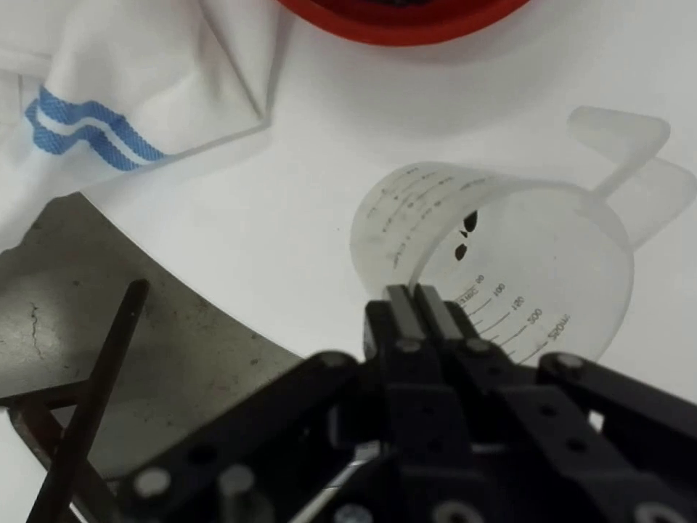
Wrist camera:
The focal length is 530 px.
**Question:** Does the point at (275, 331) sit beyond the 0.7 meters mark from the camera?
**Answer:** no

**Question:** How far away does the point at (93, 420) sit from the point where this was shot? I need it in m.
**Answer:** 0.77 meters

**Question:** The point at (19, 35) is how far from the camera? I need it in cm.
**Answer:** 24 centimeters

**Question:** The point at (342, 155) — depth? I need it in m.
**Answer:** 0.30 meters

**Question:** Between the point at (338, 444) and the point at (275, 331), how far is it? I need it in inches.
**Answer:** 9 inches

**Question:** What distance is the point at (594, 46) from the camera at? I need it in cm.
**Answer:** 28 centimeters

